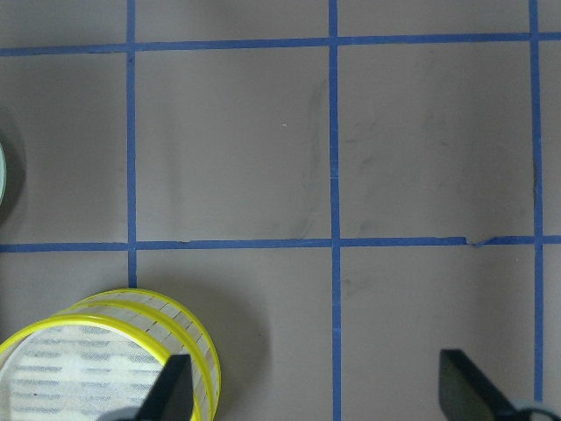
Input: Please report the distance between the lens and the spot at pixel column 191, row 134. Measure in mm.
Output: 485
Input: Roughly how far is the spot at pixel column 429, row 74 from the spot at pixel column 532, row 125 in the actual scene in mm?
Output: 134
Input: what is distance of the spot at pixel column 429, row 74 to the camera
Measure in mm.
Output: 477
Input: How much distance separates the camera from the spot at pixel column 193, row 13 in mm?
Output: 483
Input: Depth of the spot at pixel column 532, row 125 from the viewer in mm?
Output: 474
Input: How far away does the spot at pixel column 153, row 275 sit from the point where this was shot in mm?
Output: 487
Input: how far is it the spot at pixel column 303, row 32 to the spot at pixel column 153, row 275
Measure in mm.
Output: 341
